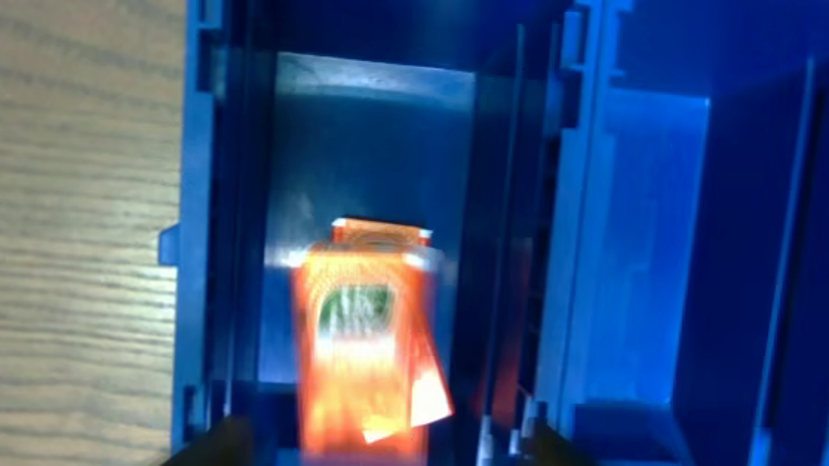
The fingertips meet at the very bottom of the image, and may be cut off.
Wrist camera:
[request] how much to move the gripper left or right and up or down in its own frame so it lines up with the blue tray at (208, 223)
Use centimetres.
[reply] left by 4.0 centimetres and up by 3.5 centimetres
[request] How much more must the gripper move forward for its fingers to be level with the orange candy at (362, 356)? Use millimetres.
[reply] 50 millimetres
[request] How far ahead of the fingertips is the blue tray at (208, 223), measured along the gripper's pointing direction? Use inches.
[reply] 1.2 inches
